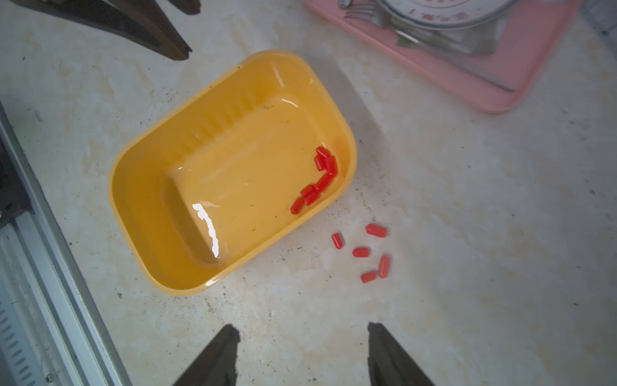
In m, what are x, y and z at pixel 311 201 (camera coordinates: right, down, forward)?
(0.008, 0.000, 0.269)

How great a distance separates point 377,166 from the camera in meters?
0.272

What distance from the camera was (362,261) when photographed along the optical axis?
266 mm

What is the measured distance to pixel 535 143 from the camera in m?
0.259

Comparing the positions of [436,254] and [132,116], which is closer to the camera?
[436,254]

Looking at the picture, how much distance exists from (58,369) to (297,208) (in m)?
0.377

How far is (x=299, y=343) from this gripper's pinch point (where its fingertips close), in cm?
20.2

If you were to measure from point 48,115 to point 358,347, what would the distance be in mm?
524

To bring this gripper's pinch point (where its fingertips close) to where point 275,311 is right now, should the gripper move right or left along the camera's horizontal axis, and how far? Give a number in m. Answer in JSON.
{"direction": "left", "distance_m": 0.036}

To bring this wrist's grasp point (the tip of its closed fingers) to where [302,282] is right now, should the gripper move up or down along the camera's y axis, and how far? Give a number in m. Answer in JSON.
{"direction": "down", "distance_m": 0.043}

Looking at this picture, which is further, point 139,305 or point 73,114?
point 73,114

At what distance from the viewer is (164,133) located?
235mm

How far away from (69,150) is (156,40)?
0.295m

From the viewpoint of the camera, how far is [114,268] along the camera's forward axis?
0.291m

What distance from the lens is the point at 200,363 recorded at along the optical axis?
0.230ft

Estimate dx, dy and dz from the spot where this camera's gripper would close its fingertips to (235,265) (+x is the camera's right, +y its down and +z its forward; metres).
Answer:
(-0.068, 0.006, 0.115)

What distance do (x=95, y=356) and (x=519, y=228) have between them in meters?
0.554

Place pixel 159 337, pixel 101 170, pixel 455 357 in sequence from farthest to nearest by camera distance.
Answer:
1. pixel 101 170
2. pixel 159 337
3. pixel 455 357

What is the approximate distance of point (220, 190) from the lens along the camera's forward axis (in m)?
0.284

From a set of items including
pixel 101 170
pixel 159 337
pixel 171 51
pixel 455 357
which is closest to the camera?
pixel 171 51

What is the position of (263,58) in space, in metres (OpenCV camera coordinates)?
(-0.042, -0.139, 0.224)

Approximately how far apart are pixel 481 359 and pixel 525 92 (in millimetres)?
293

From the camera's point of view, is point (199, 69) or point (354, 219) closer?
point (354, 219)

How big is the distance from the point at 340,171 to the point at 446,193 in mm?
132

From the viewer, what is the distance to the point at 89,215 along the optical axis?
0.299m

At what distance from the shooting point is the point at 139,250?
0.731ft

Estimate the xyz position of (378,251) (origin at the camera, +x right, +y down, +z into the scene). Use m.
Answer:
(0.091, 0.056, 0.265)
